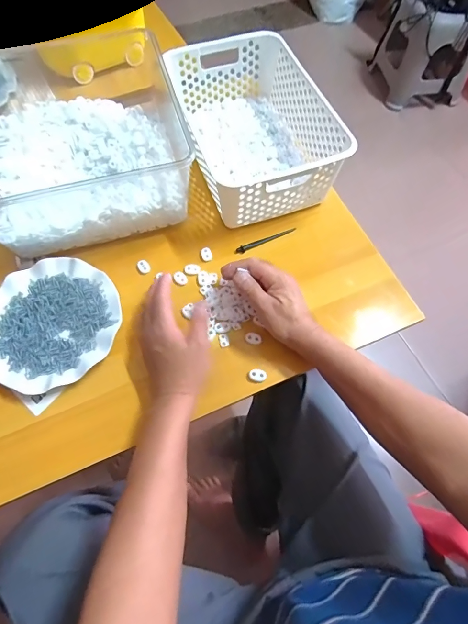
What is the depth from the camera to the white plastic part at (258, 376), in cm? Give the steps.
Edges: (247, 375), (267, 375)
Actual size parallel to the image plane ≈ 2.5 cm
Apparent size = 267 - 247 = 20 px
Focal length ≈ 360 px
Depth = focal length × actual size / apparent size = 360 × 2.5 / 20 = 45.0 cm
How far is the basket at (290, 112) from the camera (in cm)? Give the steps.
Edges: (238, 34), (297, 211)
Actual size parallel to the image plane ≈ 30.4 cm
Apparent size = √((297 - 238)² + (211 - 34)²) = 187 px
Depth = focal length × actual size / apparent size = 360 × 30.4 / 187 = 58.5 cm
